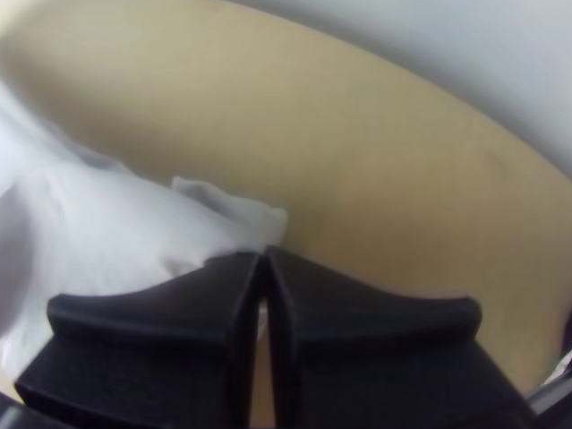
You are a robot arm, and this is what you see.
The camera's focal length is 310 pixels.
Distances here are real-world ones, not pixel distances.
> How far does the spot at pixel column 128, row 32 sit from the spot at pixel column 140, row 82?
7.9 cm
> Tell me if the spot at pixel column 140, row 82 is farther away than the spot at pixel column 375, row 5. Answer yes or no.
no
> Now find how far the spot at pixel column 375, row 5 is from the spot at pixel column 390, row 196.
22.9 cm
